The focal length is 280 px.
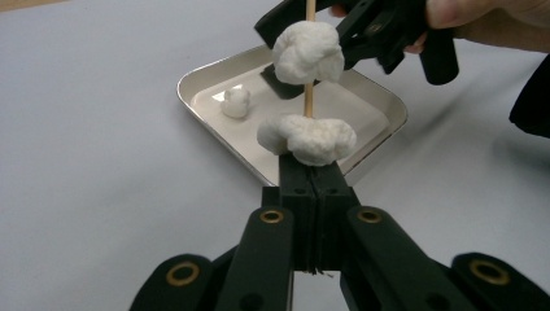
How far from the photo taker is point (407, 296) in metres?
0.05

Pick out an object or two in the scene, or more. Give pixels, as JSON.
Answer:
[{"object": "skewer", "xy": [309, 97]}]

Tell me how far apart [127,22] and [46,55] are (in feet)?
0.30

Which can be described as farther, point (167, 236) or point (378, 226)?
point (167, 236)

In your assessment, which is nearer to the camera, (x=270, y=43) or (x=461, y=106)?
(x=270, y=43)

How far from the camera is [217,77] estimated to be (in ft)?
0.82

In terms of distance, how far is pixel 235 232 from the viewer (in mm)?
167

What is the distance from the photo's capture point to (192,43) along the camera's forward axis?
29.8cm

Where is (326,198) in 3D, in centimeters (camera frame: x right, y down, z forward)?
(1.4, 1.2, 7.7)

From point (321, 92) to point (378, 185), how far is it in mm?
106

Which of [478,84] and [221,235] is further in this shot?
[478,84]

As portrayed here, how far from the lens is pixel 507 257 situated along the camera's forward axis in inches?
6.93

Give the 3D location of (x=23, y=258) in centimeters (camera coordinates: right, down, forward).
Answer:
(-13.0, 5.3, 14.4)

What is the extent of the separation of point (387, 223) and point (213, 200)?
0.427 feet

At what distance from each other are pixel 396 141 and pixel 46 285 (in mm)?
246

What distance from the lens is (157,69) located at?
0.26 metres

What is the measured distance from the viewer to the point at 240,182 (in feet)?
0.62

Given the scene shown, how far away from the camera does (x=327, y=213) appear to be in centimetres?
7.7
